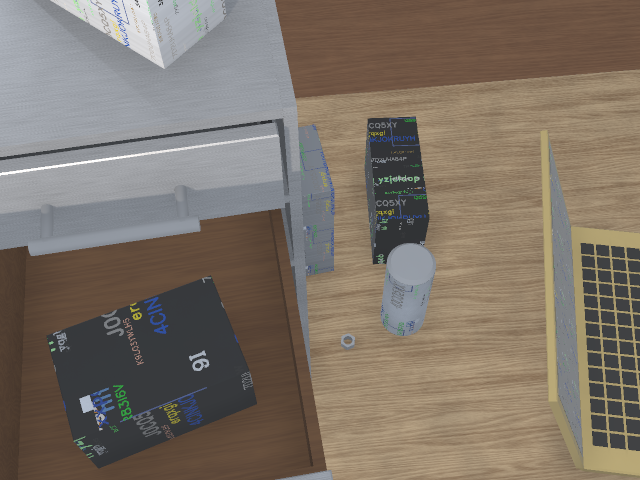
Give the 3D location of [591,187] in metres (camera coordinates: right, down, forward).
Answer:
(0.368, -0.071, 1.038)

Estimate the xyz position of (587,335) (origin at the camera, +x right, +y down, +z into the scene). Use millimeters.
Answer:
(317, 113, 908)

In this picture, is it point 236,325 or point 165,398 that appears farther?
point 236,325

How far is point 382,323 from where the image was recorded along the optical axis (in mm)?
927

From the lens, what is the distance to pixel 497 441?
2.802 feet

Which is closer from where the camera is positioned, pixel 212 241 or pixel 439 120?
pixel 212 241

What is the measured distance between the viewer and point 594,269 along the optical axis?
37.65 inches

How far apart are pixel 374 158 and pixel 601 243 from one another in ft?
1.02

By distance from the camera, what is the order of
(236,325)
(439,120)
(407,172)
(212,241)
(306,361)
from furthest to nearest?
1. (439,120)
2. (407,172)
3. (212,241)
4. (236,325)
5. (306,361)

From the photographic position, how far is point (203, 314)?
1.776 feet

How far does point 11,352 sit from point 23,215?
122 mm

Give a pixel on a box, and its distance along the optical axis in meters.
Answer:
(394, 185), 0.915 meters

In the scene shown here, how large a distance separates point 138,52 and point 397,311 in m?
0.46

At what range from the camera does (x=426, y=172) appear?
105.5 centimetres

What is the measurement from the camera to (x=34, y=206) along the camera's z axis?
1.658 ft

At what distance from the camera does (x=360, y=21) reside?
2514 millimetres

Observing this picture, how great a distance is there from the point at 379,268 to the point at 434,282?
0.234ft

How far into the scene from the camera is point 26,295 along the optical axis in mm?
625
